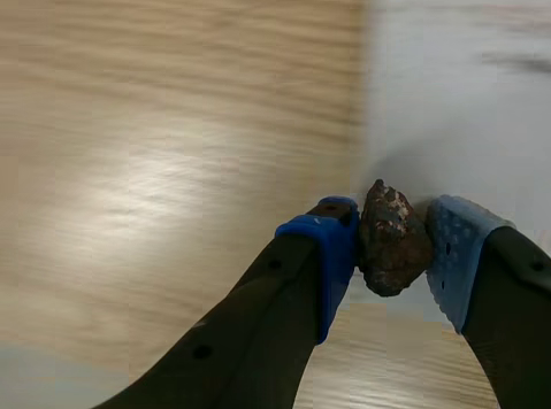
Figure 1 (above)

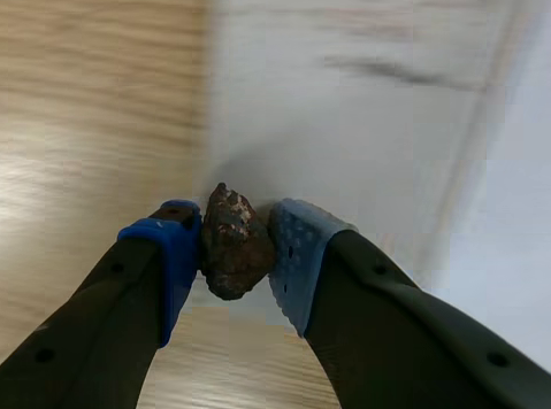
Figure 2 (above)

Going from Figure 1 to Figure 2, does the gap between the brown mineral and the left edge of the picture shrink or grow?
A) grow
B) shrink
B
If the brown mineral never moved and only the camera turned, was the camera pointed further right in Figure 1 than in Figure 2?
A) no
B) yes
A
